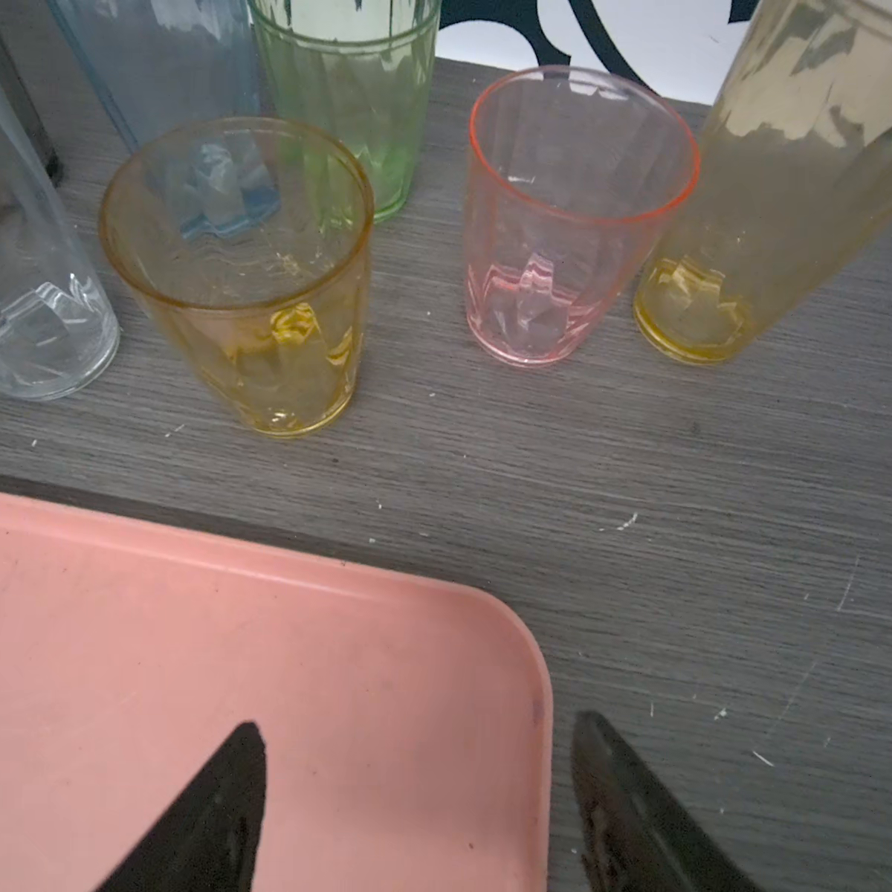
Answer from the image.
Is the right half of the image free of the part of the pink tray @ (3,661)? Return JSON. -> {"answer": "yes"}
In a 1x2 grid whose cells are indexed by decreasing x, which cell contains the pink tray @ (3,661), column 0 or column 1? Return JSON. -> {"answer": "column 1"}
